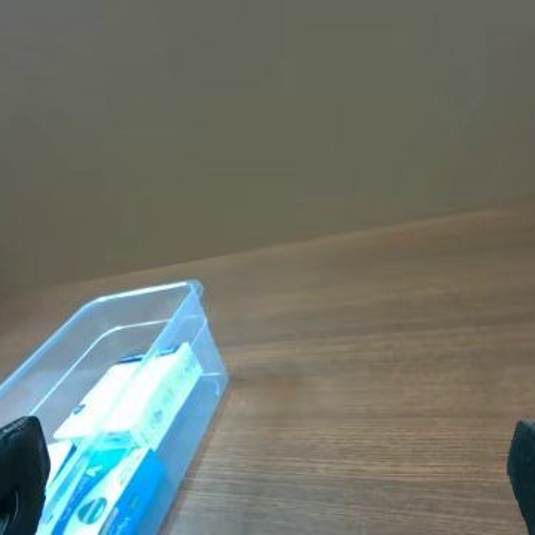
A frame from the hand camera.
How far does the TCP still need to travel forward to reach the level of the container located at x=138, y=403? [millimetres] The axial distance from the jaws to the container located at x=138, y=403 is 202 millimetres.
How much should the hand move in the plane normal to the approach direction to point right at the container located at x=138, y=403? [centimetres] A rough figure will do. To line the gripper up with the container located at x=138, y=403 in its own frame, it should move 11 centimetres to the left and 16 centimetres down.
